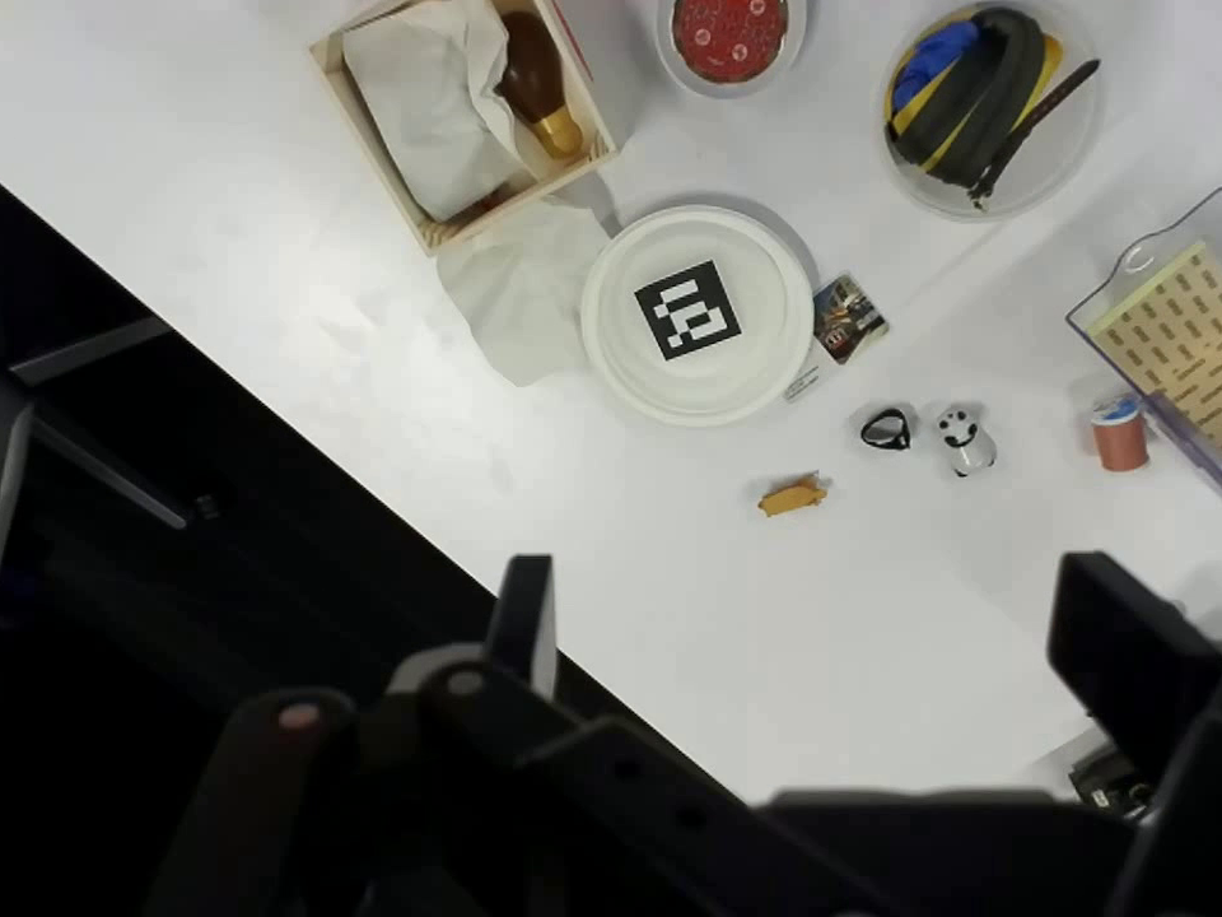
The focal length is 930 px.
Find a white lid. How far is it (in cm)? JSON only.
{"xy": [759, 349], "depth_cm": 63.4}
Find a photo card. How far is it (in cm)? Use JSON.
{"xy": [849, 317], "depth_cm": 62.2}
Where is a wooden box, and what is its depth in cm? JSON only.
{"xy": [369, 142], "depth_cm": 53.7}
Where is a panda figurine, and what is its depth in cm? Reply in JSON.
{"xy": [964, 442], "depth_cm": 64.7}
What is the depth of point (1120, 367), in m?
0.583
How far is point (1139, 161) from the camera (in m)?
0.559
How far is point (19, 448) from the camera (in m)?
1.051
